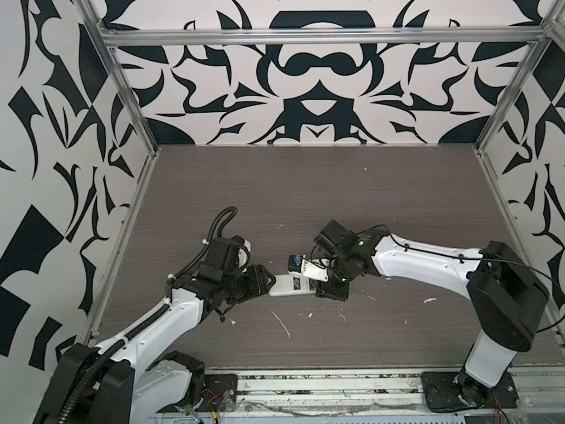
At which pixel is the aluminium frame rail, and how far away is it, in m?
(332, 37), 0.935 m
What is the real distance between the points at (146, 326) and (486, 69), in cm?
109.4
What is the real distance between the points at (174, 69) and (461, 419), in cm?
114.0
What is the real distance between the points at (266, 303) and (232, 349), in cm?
12.7
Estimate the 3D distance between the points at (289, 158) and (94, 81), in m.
0.627
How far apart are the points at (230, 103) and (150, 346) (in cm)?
80.6
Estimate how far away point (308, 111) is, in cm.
116.3
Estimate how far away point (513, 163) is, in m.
1.119
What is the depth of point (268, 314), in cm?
87.0
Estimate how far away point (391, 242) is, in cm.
61.9
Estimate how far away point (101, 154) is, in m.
0.978
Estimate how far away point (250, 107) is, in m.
1.153
